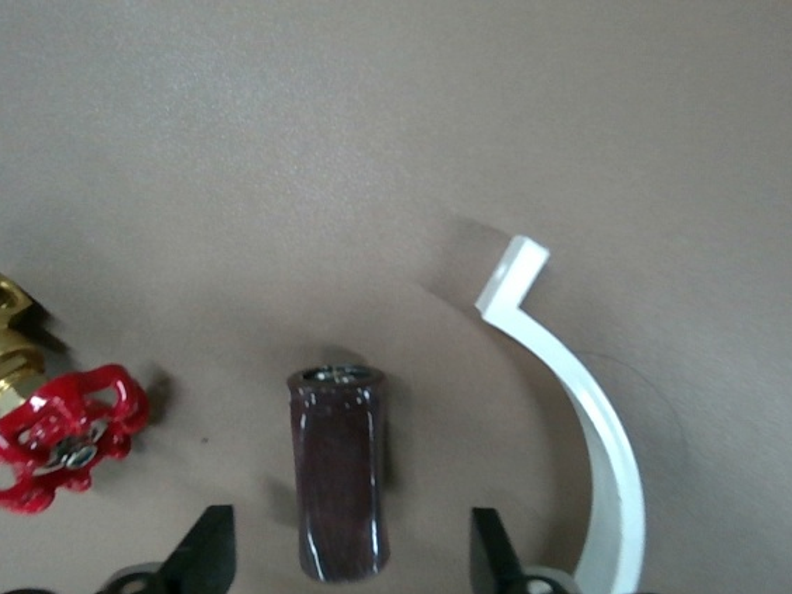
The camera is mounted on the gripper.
### To bring the red-handled brass valve near x=51, y=443 into the middle of the view after focusing on the dark capacitor near x=339, y=471, should I tell the operator to pan left or right?
Options: left | right
left

### To nest the white curved strip near x=591, y=421 onto the red-handled brass valve near x=51, y=443, which horizontal direction must the white curved strip near x=591, y=421 move as the camera sees it: right or left?
Options: left | right
left

### If the dark capacitor near x=339, y=471 is handed over to where the white curved strip near x=591, y=421 sits, which way does it travel in the image, left or right?
Options: left | right
right

